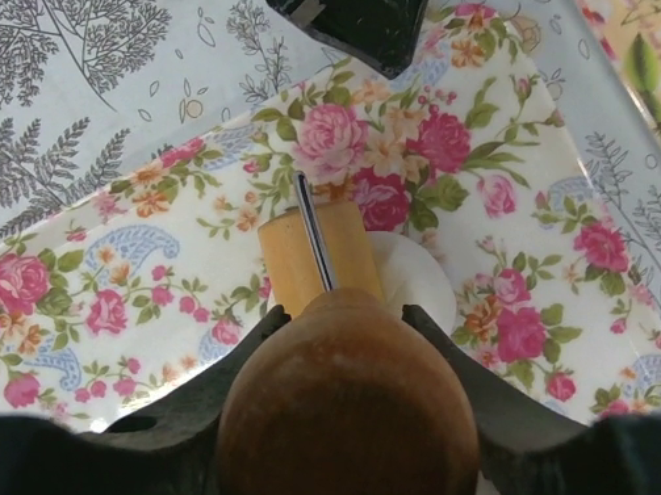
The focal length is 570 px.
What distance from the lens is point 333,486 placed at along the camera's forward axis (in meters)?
0.069

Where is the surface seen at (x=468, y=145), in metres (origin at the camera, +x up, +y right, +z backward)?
(0.045, 0.061, -0.248)

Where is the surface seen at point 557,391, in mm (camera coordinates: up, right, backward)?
(-65, 103, -252)

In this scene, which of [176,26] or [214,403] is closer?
[214,403]

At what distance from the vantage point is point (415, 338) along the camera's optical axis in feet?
0.252

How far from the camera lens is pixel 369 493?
0.225ft

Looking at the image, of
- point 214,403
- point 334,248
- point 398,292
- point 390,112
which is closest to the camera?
point 214,403

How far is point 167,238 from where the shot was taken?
0.811ft

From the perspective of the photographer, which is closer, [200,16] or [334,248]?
[334,248]

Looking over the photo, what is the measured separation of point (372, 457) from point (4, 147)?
0.241 meters

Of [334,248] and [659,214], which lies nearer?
[334,248]

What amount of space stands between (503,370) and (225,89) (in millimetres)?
174

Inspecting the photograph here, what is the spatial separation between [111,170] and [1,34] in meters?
0.073

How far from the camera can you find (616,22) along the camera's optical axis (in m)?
0.245

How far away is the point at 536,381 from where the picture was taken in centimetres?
25.1

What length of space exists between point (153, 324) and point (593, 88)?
0.221 meters

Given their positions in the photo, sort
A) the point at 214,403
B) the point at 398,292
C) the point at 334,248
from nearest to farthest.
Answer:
1. the point at 214,403
2. the point at 334,248
3. the point at 398,292

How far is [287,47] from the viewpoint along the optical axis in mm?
247

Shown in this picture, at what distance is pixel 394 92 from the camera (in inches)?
9.71

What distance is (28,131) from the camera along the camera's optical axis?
248 millimetres

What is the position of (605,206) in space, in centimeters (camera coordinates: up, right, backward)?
(1.8, 12.4, -25.1)

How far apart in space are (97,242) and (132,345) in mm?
47

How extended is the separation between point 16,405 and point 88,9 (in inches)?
6.85
